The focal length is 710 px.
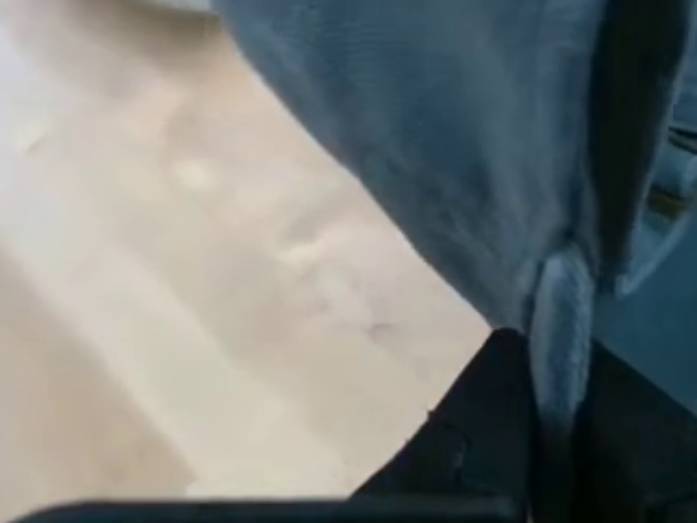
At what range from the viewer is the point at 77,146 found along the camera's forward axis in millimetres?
396

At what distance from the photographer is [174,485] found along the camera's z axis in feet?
0.981

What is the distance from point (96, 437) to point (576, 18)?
0.294 metres

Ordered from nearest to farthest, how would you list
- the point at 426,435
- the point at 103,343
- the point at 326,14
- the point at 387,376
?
the point at 426,435 < the point at 326,14 < the point at 387,376 < the point at 103,343

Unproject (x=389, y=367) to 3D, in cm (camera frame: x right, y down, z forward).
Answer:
(1.8, 4.4, 29.3)

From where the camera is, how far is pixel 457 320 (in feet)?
0.962

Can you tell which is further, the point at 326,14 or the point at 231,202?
the point at 231,202

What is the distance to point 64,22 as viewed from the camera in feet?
1.451

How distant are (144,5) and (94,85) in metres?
0.060

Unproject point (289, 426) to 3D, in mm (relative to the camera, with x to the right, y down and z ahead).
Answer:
(-22, 67, 295)

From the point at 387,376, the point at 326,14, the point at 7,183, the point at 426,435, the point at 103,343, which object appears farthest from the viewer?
the point at 7,183

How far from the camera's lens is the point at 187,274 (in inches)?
13.45

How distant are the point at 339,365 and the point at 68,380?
12.4cm

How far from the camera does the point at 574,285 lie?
0.257 ft

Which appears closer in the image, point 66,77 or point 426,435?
point 426,435

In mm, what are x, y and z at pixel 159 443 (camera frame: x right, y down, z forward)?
(-76, 75, 309)

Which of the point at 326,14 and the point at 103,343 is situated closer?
the point at 326,14

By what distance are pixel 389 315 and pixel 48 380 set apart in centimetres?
15.6

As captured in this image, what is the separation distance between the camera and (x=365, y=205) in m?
0.331

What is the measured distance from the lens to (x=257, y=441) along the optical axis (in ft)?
0.972

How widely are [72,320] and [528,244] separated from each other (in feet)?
0.980

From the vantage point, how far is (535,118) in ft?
0.269

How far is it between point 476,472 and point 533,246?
0.037 meters
